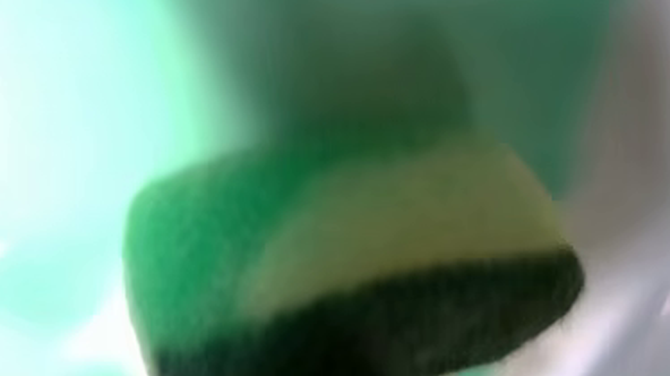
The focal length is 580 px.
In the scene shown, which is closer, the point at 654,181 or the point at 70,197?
the point at 70,197

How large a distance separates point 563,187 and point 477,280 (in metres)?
0.03

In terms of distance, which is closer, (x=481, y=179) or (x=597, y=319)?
(x=481, y=179)

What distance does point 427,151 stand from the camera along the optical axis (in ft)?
0.29

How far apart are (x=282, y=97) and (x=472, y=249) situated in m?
0.03

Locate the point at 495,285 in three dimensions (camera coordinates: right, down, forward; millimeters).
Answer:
(23, 14, 82)

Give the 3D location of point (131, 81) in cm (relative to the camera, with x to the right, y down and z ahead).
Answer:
(-2.4, -1.2, 7.1)

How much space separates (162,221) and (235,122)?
0.057 ft

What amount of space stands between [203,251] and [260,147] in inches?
0.65

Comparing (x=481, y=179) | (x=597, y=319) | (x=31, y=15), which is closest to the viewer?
(x=31, y=15)

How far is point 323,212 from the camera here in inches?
3.24

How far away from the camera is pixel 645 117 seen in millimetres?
98

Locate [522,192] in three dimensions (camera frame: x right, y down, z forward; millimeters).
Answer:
(30, 1, 92)

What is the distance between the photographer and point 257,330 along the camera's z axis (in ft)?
0.25

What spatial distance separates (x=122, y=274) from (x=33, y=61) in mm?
30

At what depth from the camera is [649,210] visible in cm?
11.0

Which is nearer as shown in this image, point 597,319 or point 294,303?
point 294,303

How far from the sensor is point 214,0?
2.75 inches

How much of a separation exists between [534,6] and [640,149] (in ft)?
0.13

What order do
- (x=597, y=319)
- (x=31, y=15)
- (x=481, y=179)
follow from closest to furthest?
1. (x=31, y=15)
2. (x=481, y=179)
3. (x=597, y=319)

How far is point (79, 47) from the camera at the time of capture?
68mm

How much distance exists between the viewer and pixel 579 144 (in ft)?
0.32

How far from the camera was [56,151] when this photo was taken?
72 millimetres
